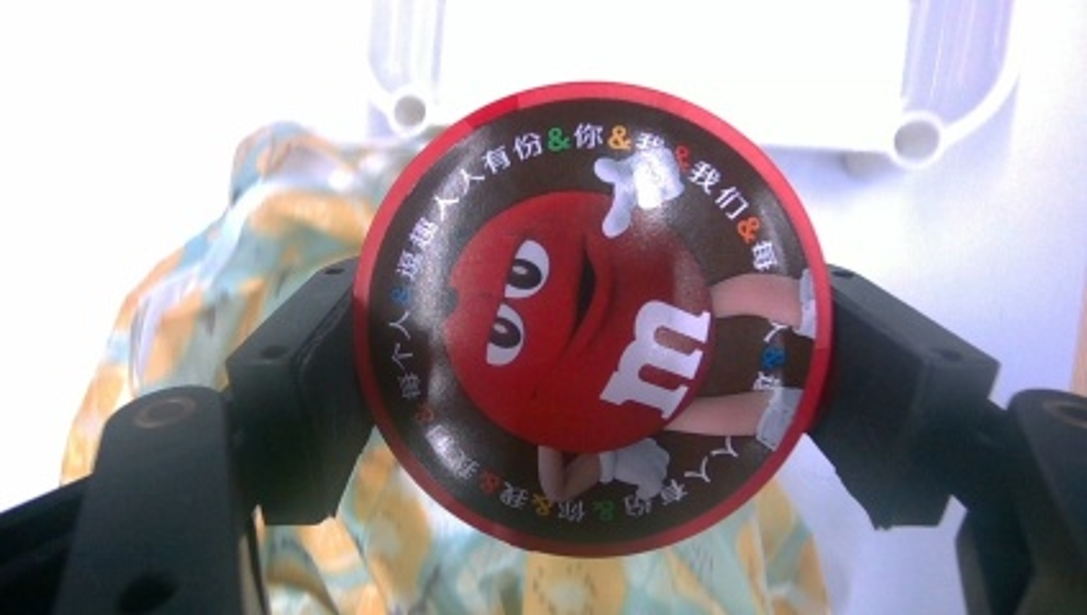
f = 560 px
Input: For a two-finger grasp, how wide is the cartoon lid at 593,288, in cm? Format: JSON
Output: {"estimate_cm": 7.0}
